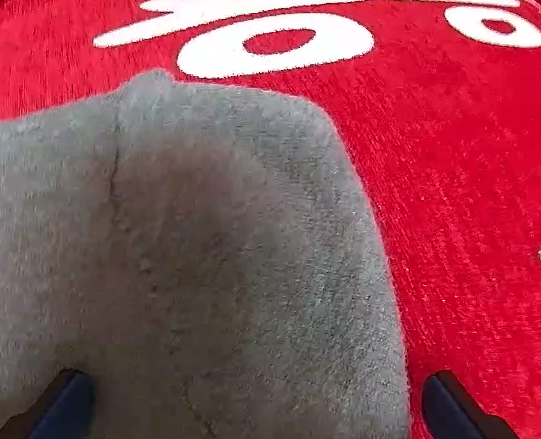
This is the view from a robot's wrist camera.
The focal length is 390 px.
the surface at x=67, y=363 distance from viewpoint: 9.4 centimeters
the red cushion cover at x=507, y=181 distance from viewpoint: 17.6 centimeters
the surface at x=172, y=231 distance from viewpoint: 11.1 centimeters
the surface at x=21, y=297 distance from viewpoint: 10.3 centimeters
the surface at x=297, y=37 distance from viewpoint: 22.3 centimeters
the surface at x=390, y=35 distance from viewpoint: 23.1 centimeters
